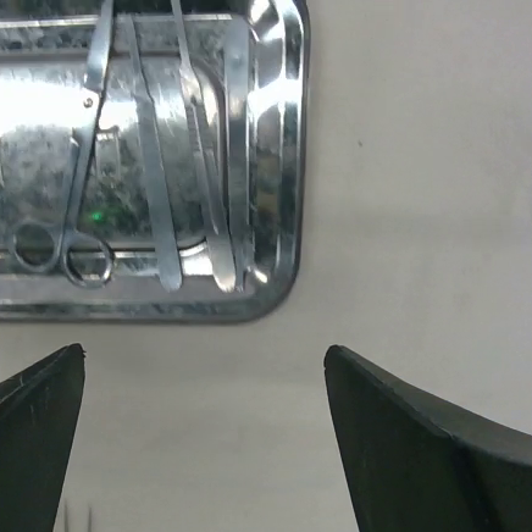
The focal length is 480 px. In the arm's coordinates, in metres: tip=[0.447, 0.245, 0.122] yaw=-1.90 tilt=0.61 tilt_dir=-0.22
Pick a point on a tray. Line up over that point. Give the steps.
Tray: pixel (278, 160)
Where the gripper would land: (221, 283)
Offset right in the picture ≈ 0.027 m
Offset up in the picture ≈ 0.060 m
Picture right, in the arm's axes = (cos(yaw), sin(yaw)) = (cos(-1.90), sin(-1.90)) = (-0.323, -0.946)
Picture up, in the arm's axes = (-sin(yaw), cos(yaw)) = (0.946, -0.323)
Move = offset right × picture right + offset up × picture up = 0.027 × (-0.323, -0.946) + 0.060 × (0.946, -0.323) = (0.048, -0.045) m
Goal = tip + move = (0.447, 0.245) + (0.048, -0.045) = (0.495, 0.200) m
Length of the move = √(0.048² + (-0.045)²) = 0.066 m
Already lined up (within 0.02 m)? 0.066 ≥ 0.02, so no
